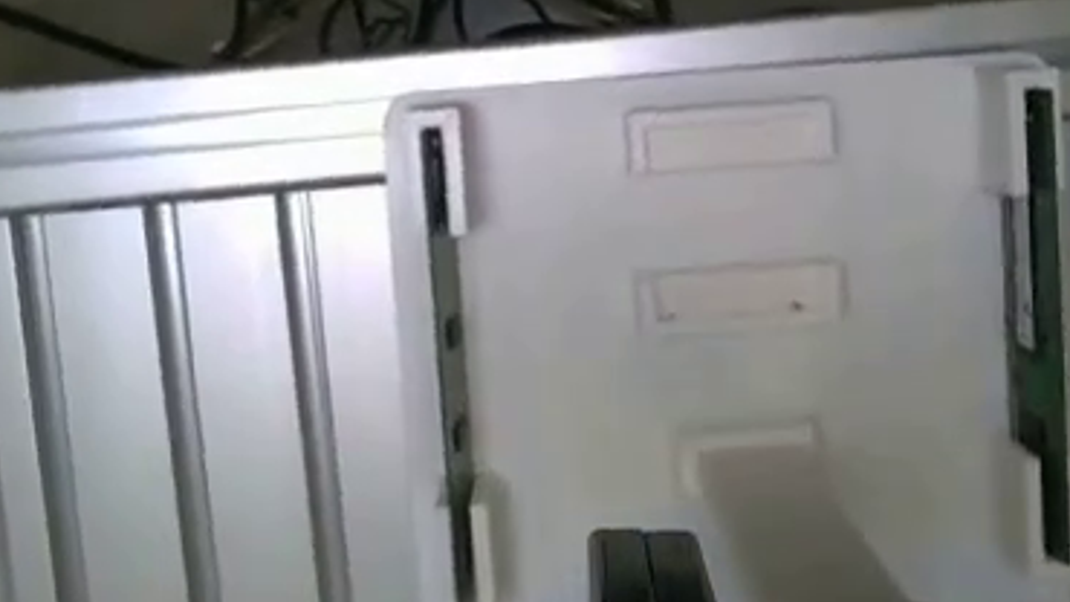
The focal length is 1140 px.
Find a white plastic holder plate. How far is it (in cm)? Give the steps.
Pixel: (721, 264)
Opposite edges: (405, 404), (1005, 366)
Size in the image = √((1005 - 405)² + (404 - 366)²) = 601 px
Real size ≈ 17.8 cm
Distance = focal length · real size / size in the image = 1140 · 17.8 / 601 = 33.8 cm
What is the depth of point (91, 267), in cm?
33.8
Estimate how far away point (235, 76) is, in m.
0.336
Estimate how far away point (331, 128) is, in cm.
33.7
